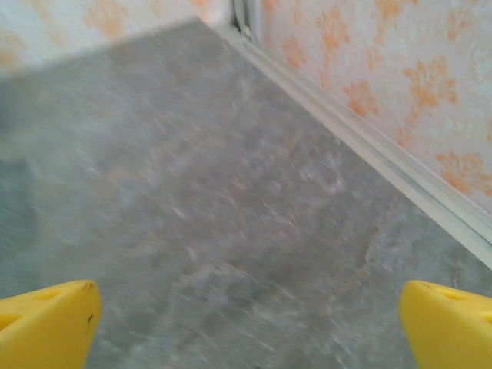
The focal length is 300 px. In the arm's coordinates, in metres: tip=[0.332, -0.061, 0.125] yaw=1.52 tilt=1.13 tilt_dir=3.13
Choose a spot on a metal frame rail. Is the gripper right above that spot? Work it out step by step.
Metal frame rail: at (361, 138)
Going straight down, the gripper lands at: (265, 356)
Gap right in the image: about 0.102 m
Gap up in the image: about 0.189 m
Image right, in the arm's axes = (cos(yaw), sin(yaw)) = (cos(1.52), sin(1.52)) = (0.051, 0.999)
Image up, in the arm's axes = (-sin(yaw), cos(yaw)) = (-0.999, 0.051)
Move = gap right * image right + gap up * image up = 0.102 * (0.051, 0.999) + 0.189 * (-0.999, 0.051) = (-0.184, 0.112) m
Goal = tip + move = (0.332, -0.061) + (-0.184, 0.112) = (0.148, 0.051) m
Length of the move = sqrt((-0.184)^2 + 0.112^2) = 0.215 m
Lined up (within 0.02 m)? 0.215 >= 0.02, so no
